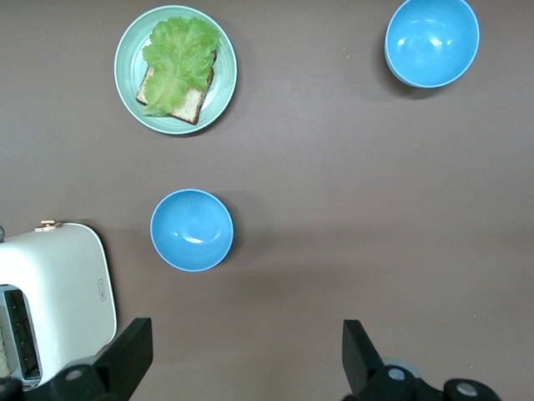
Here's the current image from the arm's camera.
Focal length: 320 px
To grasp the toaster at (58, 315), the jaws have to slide left.
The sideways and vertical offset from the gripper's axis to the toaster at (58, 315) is 0.280 meters to the left and 0.115 meters down.
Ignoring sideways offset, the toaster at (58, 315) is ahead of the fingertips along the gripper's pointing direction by 0.267 meters.
